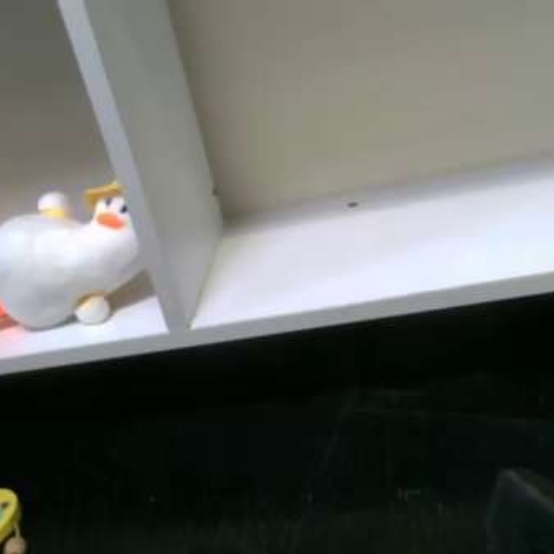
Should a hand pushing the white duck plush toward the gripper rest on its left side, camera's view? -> yes
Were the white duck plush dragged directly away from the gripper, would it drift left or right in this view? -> left
